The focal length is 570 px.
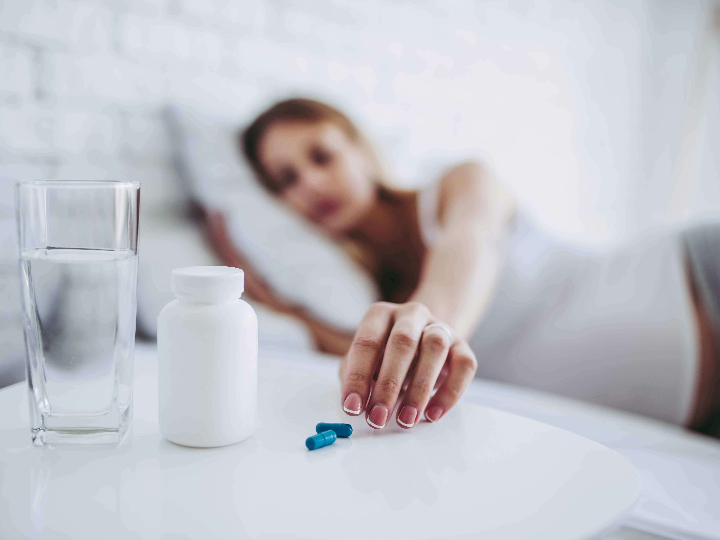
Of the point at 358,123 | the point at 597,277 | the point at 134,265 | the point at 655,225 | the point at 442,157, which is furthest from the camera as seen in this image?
the point at 655,225

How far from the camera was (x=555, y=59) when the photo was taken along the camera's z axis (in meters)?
2.19

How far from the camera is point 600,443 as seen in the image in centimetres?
52

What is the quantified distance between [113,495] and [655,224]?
2.79 meters

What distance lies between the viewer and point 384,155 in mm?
1353

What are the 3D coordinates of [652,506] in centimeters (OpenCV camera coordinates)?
(30, 25, 60)

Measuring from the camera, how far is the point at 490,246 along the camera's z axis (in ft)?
3.76

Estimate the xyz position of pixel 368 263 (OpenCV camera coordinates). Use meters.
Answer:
(0.02, -0.01, 1.17)

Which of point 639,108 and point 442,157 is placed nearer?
point 442,157

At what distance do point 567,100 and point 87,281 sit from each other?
2259 millimetres

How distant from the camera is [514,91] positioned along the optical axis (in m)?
2.04

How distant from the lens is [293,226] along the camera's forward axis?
1131mm

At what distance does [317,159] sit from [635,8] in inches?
80.0

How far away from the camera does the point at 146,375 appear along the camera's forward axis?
57 centimetres

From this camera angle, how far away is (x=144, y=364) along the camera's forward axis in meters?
0.61

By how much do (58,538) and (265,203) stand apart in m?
0.90

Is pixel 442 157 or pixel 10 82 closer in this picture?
pixel 10 82

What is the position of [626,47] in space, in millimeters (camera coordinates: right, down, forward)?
(1164, -973, 2523)

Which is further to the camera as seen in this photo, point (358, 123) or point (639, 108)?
point (639, 108)

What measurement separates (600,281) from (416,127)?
0.83 meters

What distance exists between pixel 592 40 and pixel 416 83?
1062 mm

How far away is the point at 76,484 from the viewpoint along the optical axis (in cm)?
35

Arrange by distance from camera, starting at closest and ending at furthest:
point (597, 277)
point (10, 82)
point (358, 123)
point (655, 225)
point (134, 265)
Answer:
point (134, 265) < point (10, 82) < point (597, 277) < point (358, 123) < point (655, 225)
